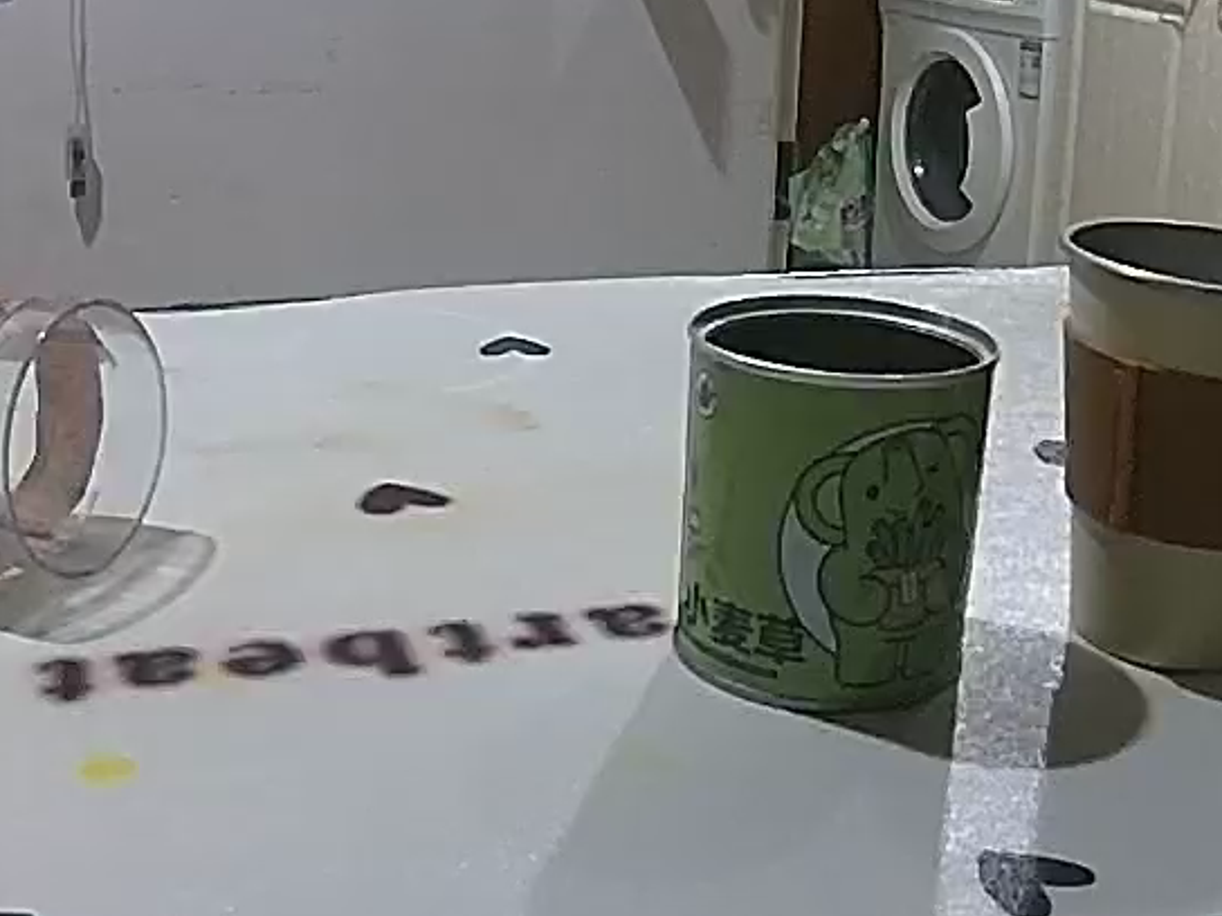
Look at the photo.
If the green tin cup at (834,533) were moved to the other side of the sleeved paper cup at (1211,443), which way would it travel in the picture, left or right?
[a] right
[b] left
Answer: a
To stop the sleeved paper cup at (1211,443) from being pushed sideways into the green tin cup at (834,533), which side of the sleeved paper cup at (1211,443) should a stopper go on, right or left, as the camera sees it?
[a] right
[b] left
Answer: b
